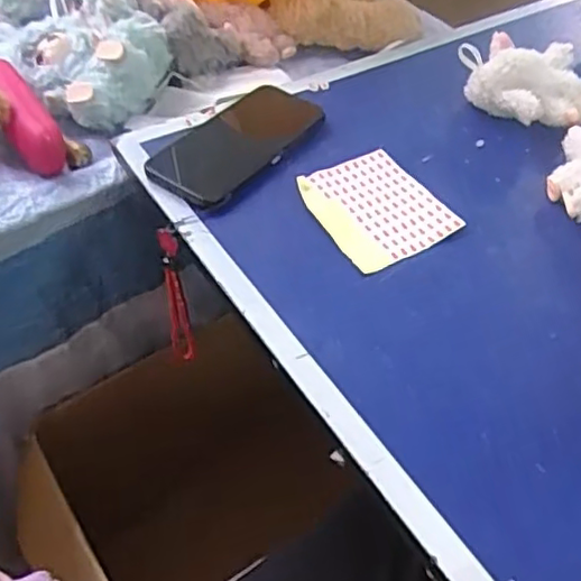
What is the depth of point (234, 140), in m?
0.602
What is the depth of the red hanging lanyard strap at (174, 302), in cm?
59.5
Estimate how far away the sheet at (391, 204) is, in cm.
57.2
